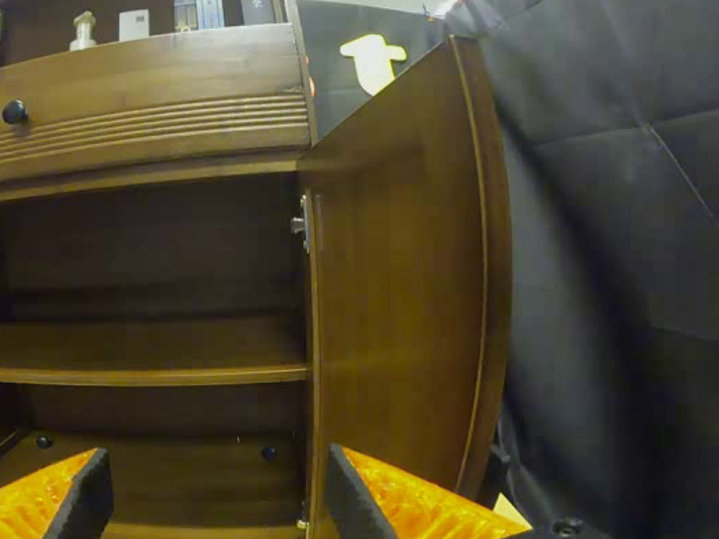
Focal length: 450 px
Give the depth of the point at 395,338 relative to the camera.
0.21 meters

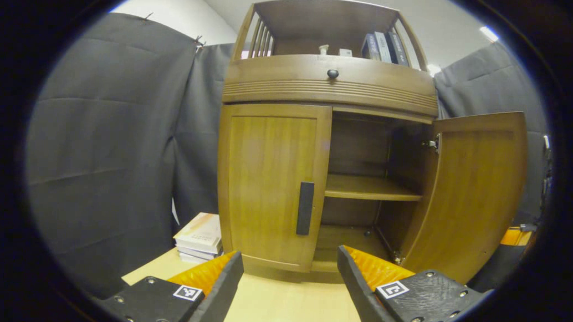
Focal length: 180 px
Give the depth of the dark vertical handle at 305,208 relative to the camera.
0.43 meters

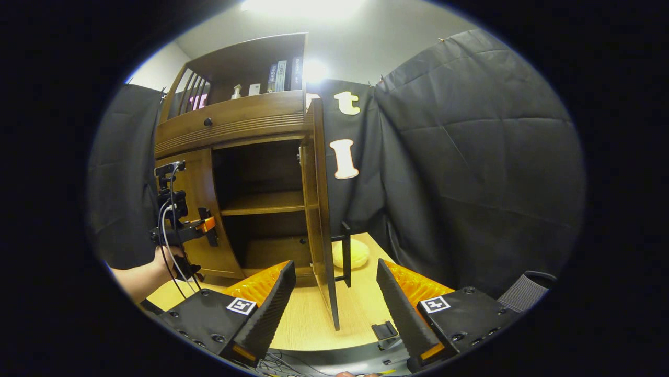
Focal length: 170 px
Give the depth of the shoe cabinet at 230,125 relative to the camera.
0.36 meters

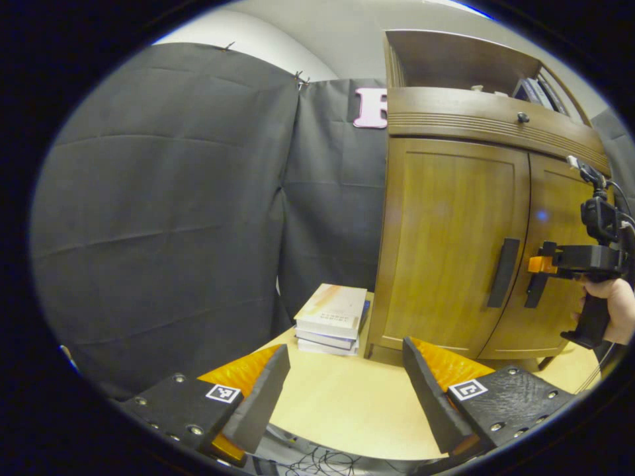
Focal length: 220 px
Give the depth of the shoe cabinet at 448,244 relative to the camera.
0.33 meters

